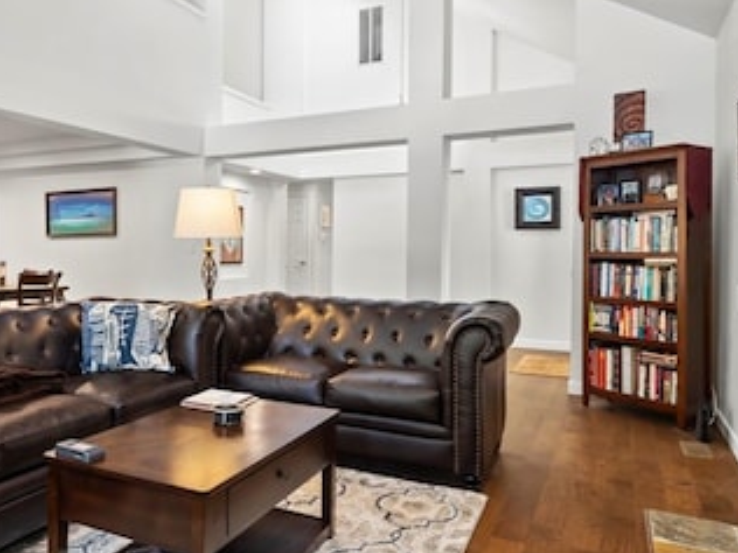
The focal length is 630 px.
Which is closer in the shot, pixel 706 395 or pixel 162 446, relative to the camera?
pixel 162 446

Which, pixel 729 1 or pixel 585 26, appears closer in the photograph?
pixel 729 1

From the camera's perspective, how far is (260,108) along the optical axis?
7447 millimetres

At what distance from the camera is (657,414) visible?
14.9ft

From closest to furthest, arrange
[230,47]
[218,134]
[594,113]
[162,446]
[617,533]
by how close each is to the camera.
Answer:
[162,446] < [617,533] < [594,113] < [218,134] < [230,47]

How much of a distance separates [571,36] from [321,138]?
2.59 metres

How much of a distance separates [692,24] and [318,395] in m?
3.49

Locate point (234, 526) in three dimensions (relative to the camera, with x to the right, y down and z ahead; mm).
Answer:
(-386, 697, 1761)

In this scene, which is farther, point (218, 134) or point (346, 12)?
point (346, 12)

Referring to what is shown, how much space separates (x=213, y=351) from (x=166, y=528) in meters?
1.70

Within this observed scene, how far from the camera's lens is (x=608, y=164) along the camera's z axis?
446 cm

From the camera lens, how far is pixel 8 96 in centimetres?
394

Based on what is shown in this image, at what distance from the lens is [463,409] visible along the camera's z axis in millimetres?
3017

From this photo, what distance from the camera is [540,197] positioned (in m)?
7.14

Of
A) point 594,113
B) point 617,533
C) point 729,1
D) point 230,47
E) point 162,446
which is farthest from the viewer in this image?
point 230,47

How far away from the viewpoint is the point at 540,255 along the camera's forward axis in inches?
284

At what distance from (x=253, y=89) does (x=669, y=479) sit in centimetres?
640

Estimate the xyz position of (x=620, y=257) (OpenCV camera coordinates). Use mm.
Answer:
(1687, -139, 4643)

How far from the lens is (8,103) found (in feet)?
12.9

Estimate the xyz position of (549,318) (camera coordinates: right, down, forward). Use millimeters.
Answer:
(1908, 444, 7262)

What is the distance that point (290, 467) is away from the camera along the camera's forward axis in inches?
82.4

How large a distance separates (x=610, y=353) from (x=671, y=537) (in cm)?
207

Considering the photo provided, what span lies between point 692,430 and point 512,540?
2.20 meters
